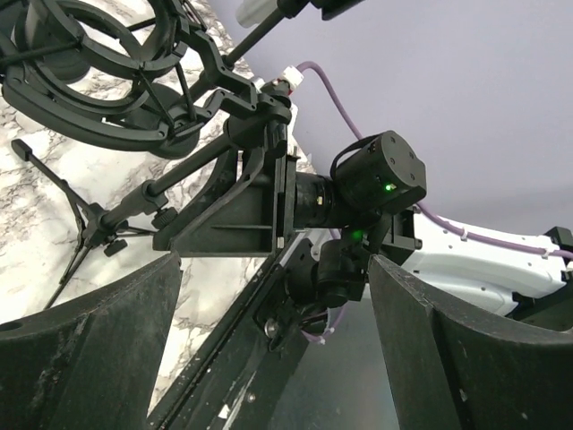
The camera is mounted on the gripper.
<question>How much distance separates the camera from the point at column 11, row 225, in cm?</question>
<answer>32.7</answer>
<question>Quick one: depth of the point at column 268, row 332, in cm?</question>
<answer>51.3</answer>
<question>Is it the point at column 29, row 411 or the point at column 447, row 16 that's farther from the camera?</question>
<answer>point at column 447, row 16</answer>
<question>Which one is farther, camera-wise: the point at column 546, row 49 or the point at column 220, row 402?</question>
<answer>point at column 546, row 49</answer>
<question>Distance between the point at column 268, row 332 and the point at column 546, row 49 please
I need it in cm.</question>
<answer>58.3</answer>
<question>Report the depth value at the point at column 372, row 392. I need it in cm.</question>
<answer>66.3</answer>
